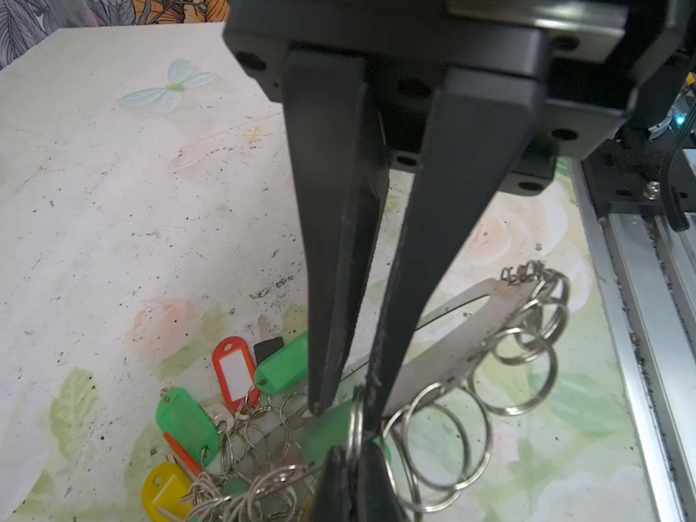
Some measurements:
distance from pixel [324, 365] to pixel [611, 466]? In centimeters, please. 18.1 centimeters
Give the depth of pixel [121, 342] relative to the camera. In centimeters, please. 27.0 centimeters
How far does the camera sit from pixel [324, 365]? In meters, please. 0.096 meters
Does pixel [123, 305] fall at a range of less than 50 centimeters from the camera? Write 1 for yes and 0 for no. 1
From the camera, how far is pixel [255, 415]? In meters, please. 0.225 meters
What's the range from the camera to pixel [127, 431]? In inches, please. 9.2 inches
